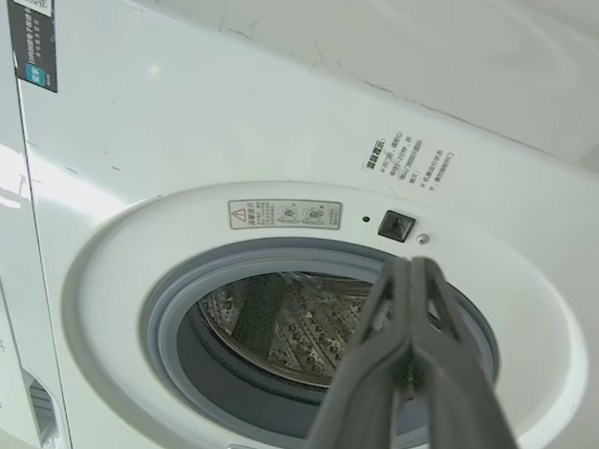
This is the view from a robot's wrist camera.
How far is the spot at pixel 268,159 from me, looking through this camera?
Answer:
About 30.3 cm.
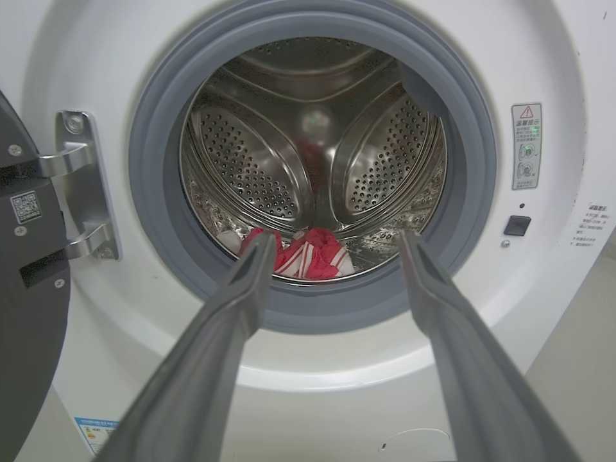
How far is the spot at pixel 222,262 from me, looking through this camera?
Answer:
About 41.5 cm.
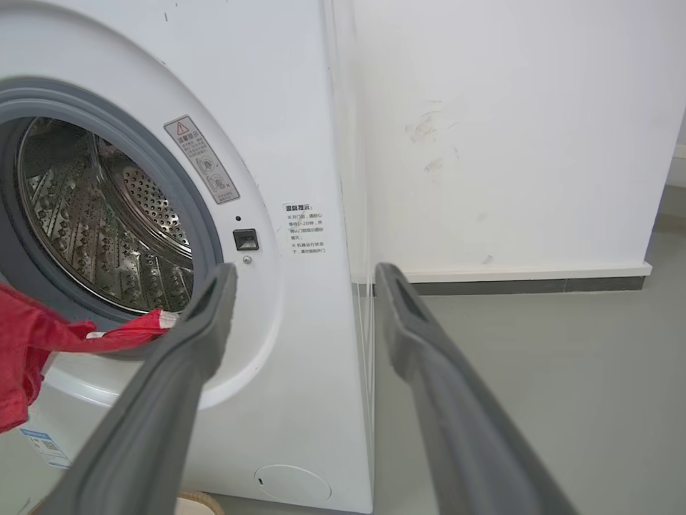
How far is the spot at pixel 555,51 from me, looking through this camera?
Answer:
About 73.9 cm.
